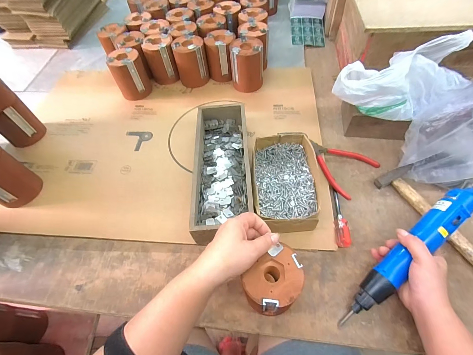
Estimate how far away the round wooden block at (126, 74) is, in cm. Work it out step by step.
Edge pixels: (118, 49), (141, 99)
Actual size ≈ 14.2 cm
Apparent size = √((141 − 118)² + (99 − 49)²) = 55 px
Focal length ≈ 250 px
Depth = focal length × actual size ÷ apparent size = 250 × 14.2 ÷ 55 = 64.5 cm
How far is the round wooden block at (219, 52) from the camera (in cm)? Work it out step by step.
Edge pixels: (221, 29), (217, 81)
Actual size ≈ 13.8 cm
Apparent size = √((221 − 217)² + (81 − 29)²) = 52 px
Depth = focal length × actual size ÷ apparent size = 250 × 13.8 ÷ 52 = 66.3 cm
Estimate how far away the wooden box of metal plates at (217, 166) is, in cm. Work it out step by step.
Edge pixels: (209, 106), (208, 242)
Actual size ≈ 26.3 cm
Apparent size = √((209 − 208)² + (242 − 106)²) = 136 px
Depth = focal length × actual size ÷ apparent size = 250 × 26.3 ÷ 136 = 48.3 cm
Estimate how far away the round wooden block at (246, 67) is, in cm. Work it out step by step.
Edge pixels: (246, 37), (247, 92)
Actual size ≈ 14.0 cm
Apparent size = √((247 − 246)² + (92 − 37)²) = 55 px
Depth = focal length × actual size ÷ apparent size = 250 × 14.0 ÷ 55 = 63.6 cm
